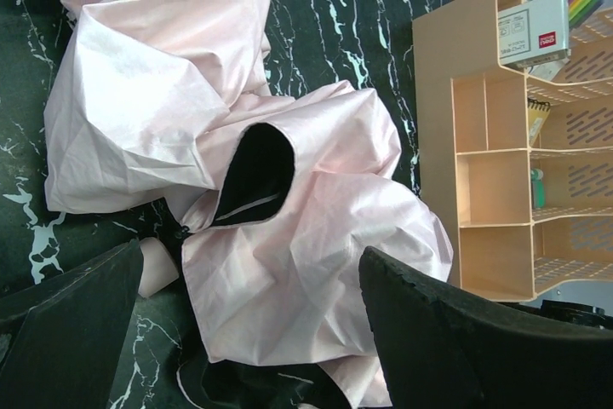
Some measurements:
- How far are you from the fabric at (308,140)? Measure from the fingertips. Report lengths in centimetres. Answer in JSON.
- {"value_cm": 5.2}
